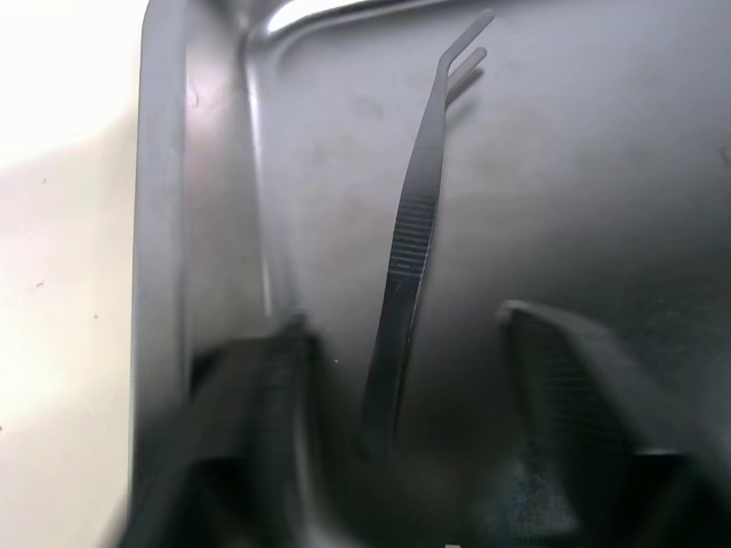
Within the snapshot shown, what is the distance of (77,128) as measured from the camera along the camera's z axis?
144mm

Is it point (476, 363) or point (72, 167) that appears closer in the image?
point (476, 363)

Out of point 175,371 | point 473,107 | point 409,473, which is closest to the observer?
point 175,371

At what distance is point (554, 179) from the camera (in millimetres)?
110

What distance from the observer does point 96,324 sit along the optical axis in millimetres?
116

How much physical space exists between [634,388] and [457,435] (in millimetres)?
39

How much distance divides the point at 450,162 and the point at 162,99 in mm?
66

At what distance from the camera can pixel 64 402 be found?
0.109 metres

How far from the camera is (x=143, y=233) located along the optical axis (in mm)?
80

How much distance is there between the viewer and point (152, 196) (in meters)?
0.083

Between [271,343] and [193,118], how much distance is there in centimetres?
5.6

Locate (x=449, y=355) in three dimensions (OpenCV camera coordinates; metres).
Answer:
(0.018, 0.018, 0.096)

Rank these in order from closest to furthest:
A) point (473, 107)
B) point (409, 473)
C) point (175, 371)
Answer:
point (175, 371) < point (409, 473) < point (473, 107)

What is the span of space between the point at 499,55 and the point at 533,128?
0.90 inches

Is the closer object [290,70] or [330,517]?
[330,517]

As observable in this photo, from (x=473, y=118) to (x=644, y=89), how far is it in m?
0.046

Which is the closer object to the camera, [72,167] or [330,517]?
[330,517]

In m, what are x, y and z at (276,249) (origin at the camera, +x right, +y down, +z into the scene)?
(-0.021, -0.005, 0.107)

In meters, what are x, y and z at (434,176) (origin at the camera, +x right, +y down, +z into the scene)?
(0.016, -0.023, 0.110)

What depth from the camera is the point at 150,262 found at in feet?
0.255

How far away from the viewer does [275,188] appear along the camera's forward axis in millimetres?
114

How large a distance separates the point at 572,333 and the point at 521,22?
96 mm

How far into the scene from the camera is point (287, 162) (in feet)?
0.385
